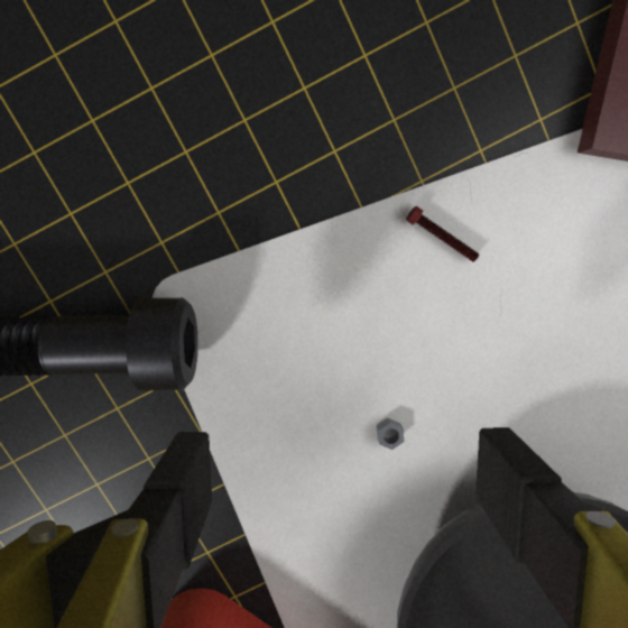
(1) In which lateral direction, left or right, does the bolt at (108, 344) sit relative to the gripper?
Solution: left
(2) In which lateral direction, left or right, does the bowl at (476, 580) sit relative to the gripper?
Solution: right
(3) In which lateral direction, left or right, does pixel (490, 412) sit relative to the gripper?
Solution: right
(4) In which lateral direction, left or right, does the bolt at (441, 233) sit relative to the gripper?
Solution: right
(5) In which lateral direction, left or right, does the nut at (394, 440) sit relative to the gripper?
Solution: right
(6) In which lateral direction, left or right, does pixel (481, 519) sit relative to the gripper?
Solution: right
